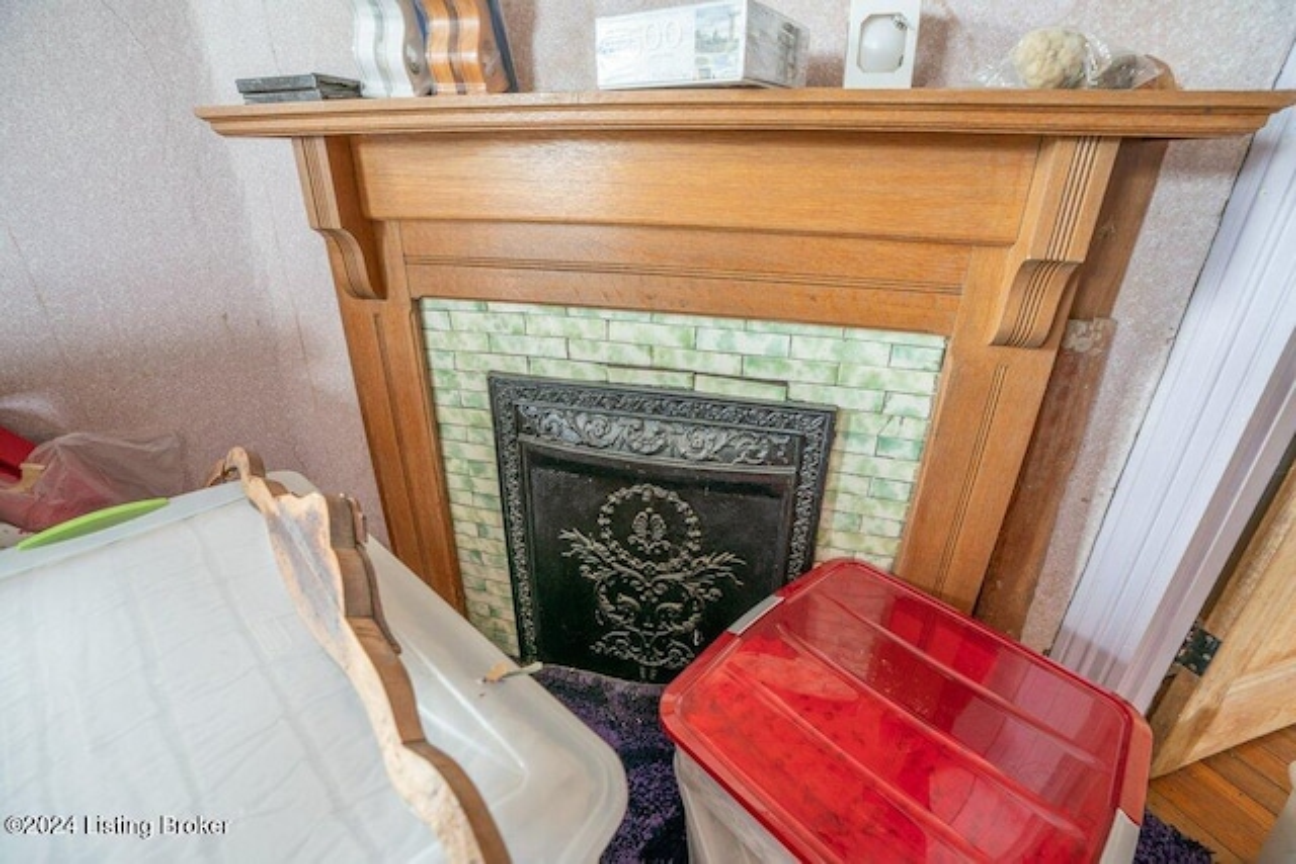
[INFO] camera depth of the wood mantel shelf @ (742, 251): 111.0 cm
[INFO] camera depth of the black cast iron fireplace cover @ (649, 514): 134.5 cm
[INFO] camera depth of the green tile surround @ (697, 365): 123.2 cm
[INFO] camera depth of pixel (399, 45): 106.2 cm
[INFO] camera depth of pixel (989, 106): 83.3 cm
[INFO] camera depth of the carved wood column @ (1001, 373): 105.5 cm
